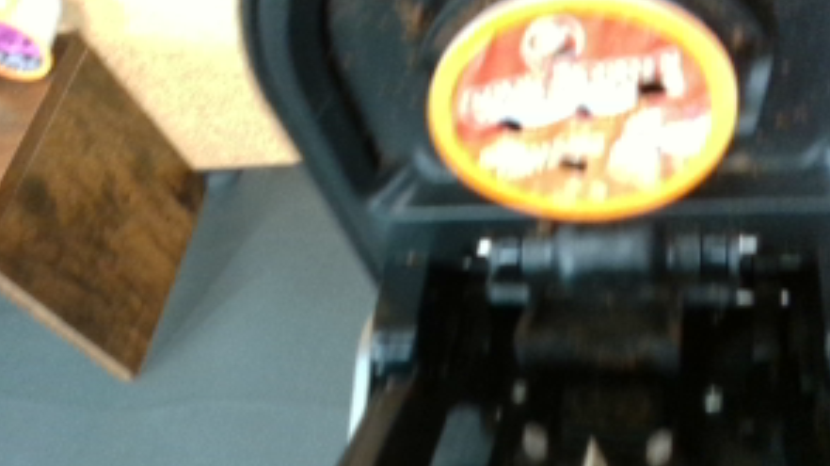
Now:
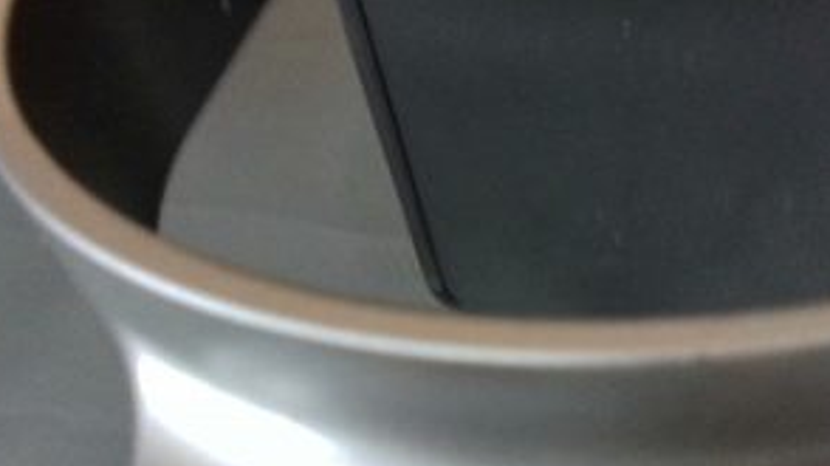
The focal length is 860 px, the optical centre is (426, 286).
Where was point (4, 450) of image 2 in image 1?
out of view
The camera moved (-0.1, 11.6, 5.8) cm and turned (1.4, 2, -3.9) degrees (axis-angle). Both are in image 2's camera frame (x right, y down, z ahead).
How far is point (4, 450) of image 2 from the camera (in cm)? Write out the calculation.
Match in image 1: out of view, so can't triangulate
Depth ≈ 39.8 cm
